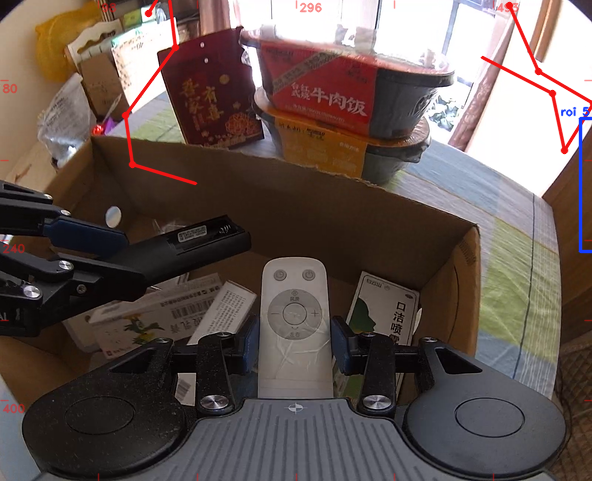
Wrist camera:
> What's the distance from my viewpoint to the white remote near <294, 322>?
14.6cm
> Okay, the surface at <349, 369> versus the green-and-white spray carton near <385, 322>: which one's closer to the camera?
The surface at <349, 369>
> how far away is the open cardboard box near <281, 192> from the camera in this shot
19.0cm
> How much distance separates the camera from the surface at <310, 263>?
16.6cm
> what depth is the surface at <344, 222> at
19.2cm
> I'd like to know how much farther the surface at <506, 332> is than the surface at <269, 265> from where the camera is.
6.6cm
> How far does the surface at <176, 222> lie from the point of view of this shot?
26.8cm
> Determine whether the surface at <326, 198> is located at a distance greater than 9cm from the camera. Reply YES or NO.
YES
